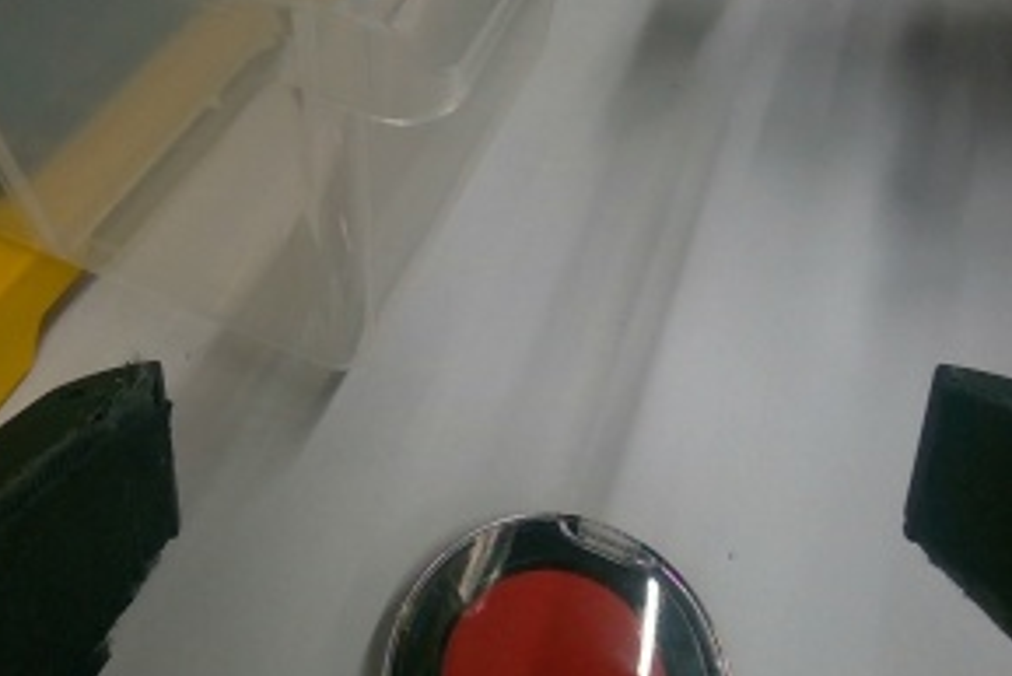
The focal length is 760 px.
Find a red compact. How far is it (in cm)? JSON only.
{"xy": [551, 660], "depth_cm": 13.8}
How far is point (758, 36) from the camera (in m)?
0.258
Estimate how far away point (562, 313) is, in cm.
19.0
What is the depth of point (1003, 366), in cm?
18.9
